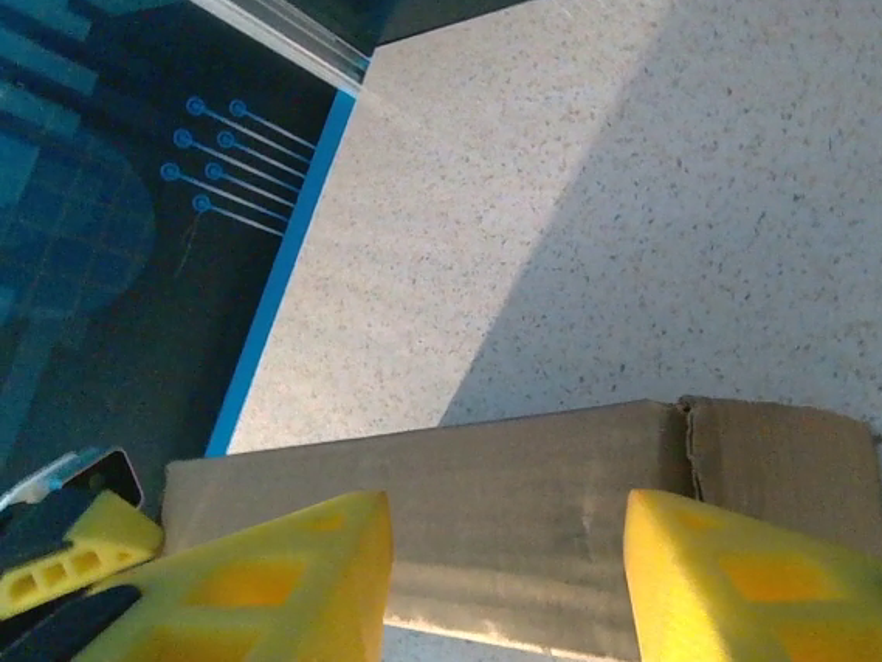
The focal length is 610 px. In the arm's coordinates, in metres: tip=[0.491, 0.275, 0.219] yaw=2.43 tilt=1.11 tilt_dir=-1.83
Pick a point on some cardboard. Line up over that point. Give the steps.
Cardboard: at (507, 507)
Spot straight below the gripper: (861, 569)
Offset right in the picture ≈ -0.037 m
Offset up in the picture ≈ 0.011 m
Picture right, in the arm's axes = (cos(yaw), sin(yaw)) = (cos(2.43), sin(2.43)) = (-0.757, 0.653)
Picture up, in the arm's axes = (-sin(yaw), cos(yaw)) = (-0.653, -0.757)
Move = offset right × picture right + offset up × picture up = -0.037 × (-0.757, 0.653) + 0.011 × (-0.653, -0.757) = (0.021, -0.032) m
New position = tip + move = (0.491, 0.275) + (0.021, -0.032) = (0.512, 0.243) m
Length of the move = √(0.021² + (-0.032)²) = 0.038 m
Lined up before moving (within 0.02 m)? 0.038 ≥ 0.02, so no
